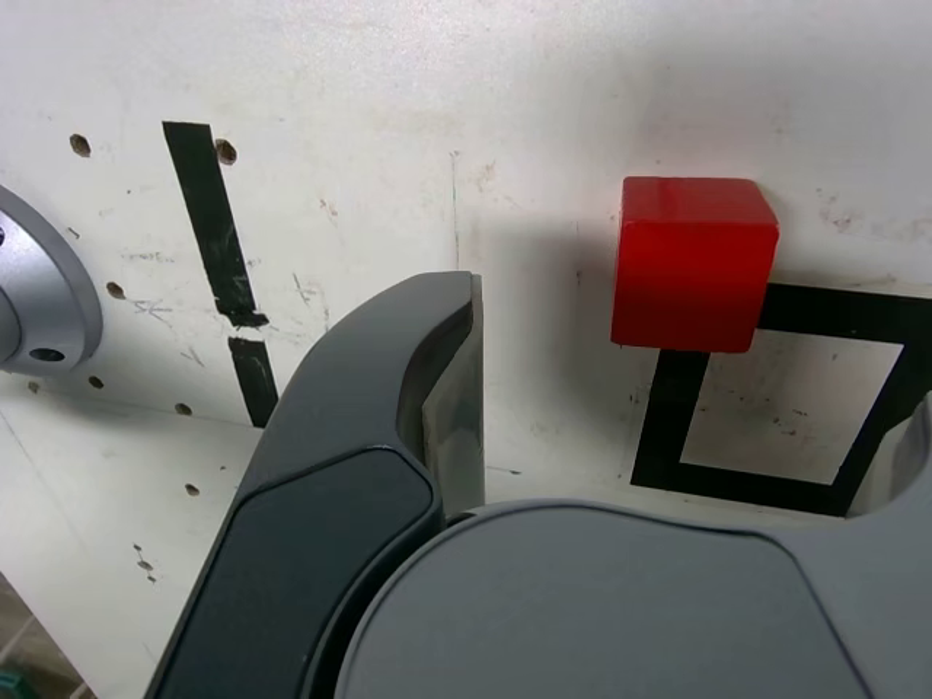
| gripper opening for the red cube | 3.8 centimetres |
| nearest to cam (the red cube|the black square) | the red cube |
